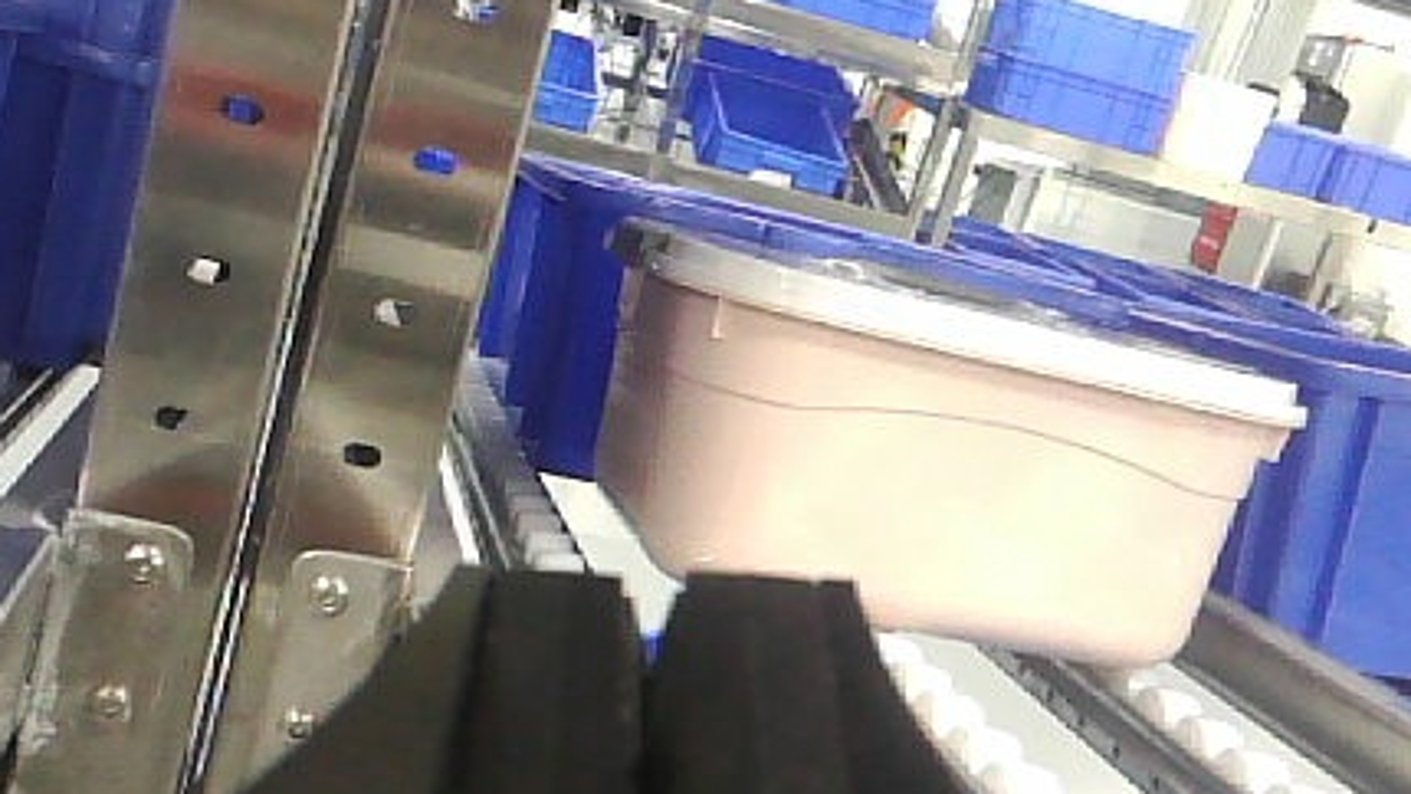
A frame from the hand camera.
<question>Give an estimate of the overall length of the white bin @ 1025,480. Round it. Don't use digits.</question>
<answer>Eleven inches</answer>
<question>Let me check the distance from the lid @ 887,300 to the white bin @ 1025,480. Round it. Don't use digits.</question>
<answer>Five inches</answer>
